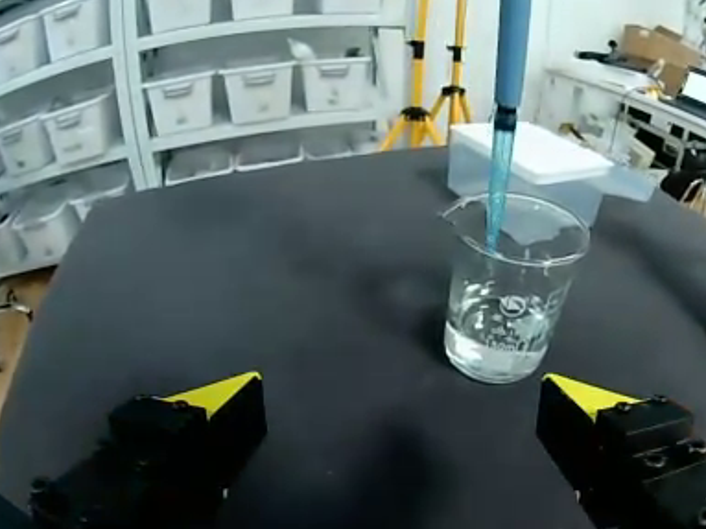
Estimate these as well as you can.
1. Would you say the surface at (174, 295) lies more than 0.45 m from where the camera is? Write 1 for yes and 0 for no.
0
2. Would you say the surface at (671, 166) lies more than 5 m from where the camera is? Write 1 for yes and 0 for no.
0
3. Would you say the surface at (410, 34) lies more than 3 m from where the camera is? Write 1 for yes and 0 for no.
0
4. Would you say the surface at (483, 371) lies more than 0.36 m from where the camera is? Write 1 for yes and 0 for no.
0
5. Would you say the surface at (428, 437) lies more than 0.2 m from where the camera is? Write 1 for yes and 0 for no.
0
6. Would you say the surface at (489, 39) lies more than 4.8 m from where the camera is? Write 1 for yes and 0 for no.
0
